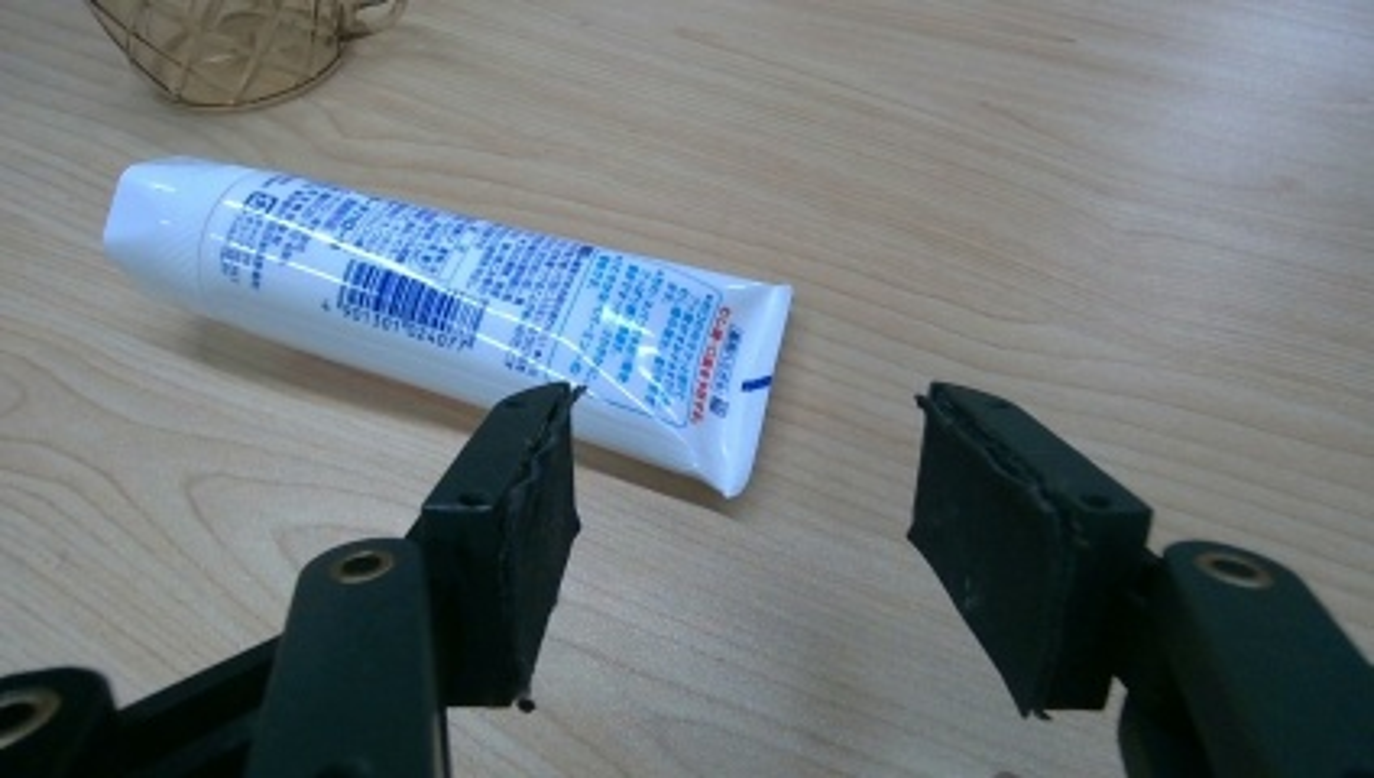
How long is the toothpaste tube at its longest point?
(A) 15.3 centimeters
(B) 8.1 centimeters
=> A
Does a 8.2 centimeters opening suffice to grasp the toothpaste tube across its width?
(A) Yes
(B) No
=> A
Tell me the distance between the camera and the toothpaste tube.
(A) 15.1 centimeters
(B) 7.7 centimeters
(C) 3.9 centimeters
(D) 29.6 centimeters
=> A
